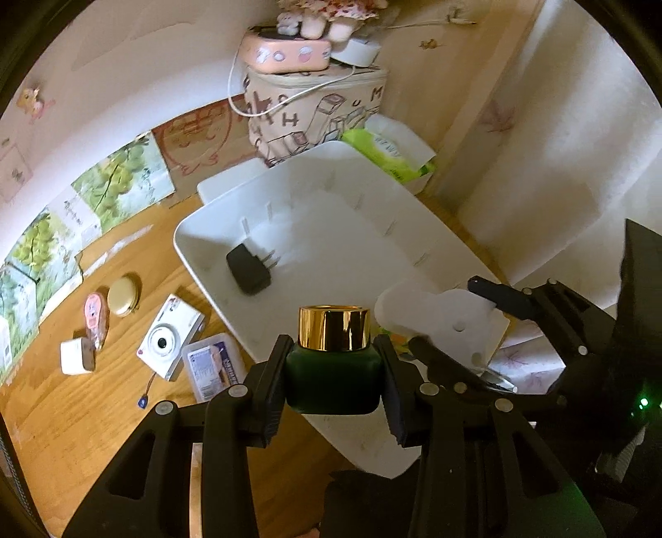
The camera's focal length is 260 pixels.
* **range delta the spot at pixel 420,264 minus the spot at pixel 212,218:** 0.08m
* **direct distance the spot at pixel 420,264–the spot at pixel 212,218:** 0.27m
* **farther-by the spot at pixel 243,106 vs the spot at pixel 121,301:** 0.10m
* **estimated depth of the spot at pixel 132,202:** 0.32m
* **the spot at pixel 348,299 depth (from camera):** 0.31m
* **the spot at pixel 202,411 camera depth:** 0.07m
